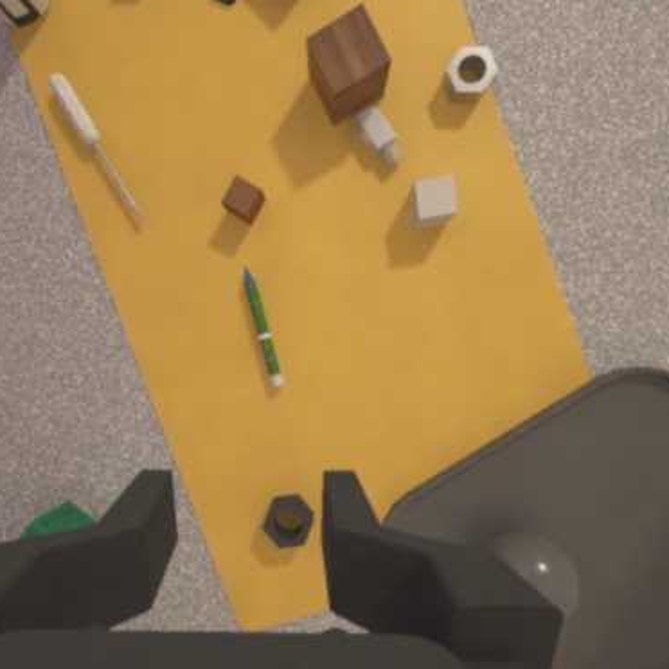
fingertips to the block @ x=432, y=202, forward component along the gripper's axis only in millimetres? approx. 251 millimeters
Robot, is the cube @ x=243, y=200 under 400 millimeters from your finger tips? yes
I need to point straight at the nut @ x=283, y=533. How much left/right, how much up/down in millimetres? 8 millimeters to the right, then 166 millimeters down
